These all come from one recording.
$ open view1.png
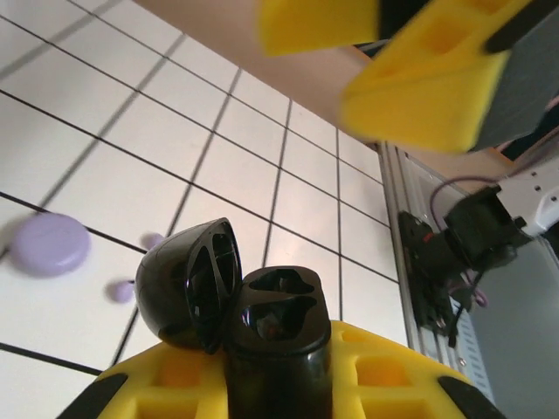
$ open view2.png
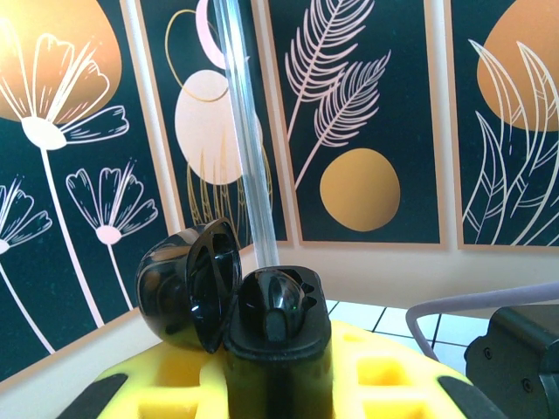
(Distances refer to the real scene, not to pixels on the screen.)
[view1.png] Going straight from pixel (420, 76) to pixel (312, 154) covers 45.5 centimeters.
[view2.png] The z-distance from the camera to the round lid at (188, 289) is 6.5 centimeters.
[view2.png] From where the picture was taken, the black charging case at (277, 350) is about 5.9 centimeters away.
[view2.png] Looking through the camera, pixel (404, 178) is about 68.8 centimeters away.
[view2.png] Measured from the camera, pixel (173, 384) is 6.6 centimeters away.
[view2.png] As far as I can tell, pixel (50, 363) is 47.0 centimeters from the camera.
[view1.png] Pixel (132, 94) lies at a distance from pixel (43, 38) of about 10.8 centimeters.
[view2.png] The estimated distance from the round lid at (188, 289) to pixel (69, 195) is 52.1 centimeters.
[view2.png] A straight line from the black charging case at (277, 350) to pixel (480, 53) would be 68.3 centimeters long.
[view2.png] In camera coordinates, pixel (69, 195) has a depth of 49.9 centimeters.
